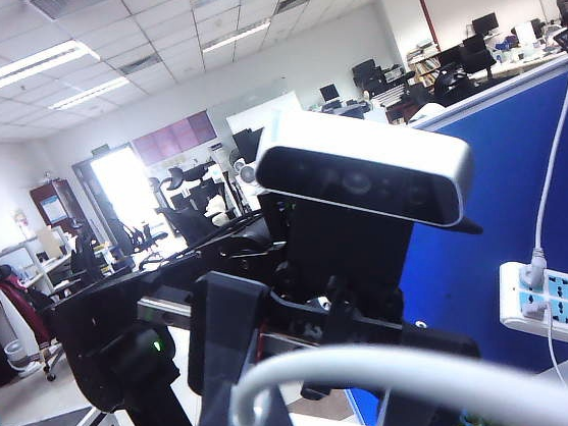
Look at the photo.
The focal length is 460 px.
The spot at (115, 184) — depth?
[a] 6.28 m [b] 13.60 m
[a]
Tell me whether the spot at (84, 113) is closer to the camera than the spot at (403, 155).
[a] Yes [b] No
[b]
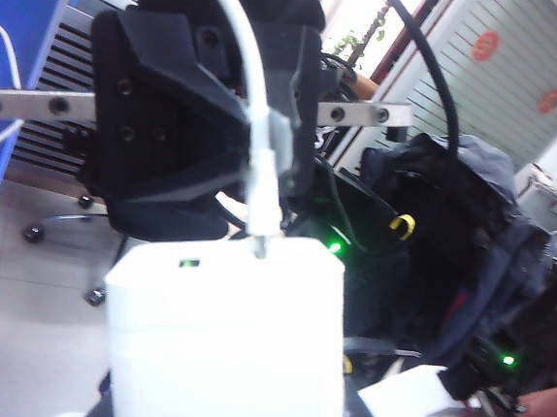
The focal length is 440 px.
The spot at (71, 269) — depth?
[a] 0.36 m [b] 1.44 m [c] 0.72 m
[b]
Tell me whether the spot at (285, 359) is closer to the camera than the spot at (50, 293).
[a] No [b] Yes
[b]
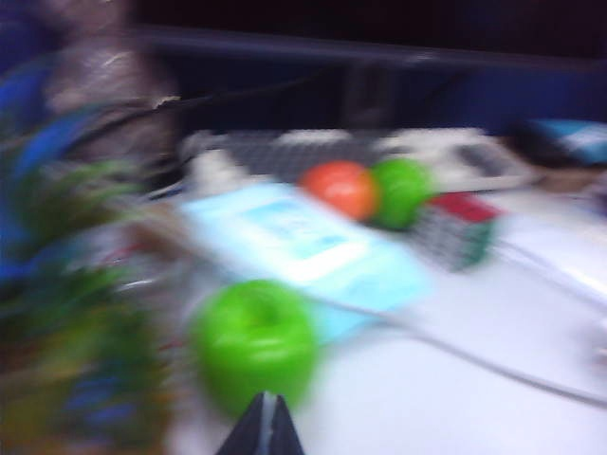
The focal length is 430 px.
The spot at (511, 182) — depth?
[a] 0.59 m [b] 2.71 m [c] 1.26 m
[a]
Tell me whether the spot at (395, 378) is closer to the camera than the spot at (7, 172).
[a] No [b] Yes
[a]
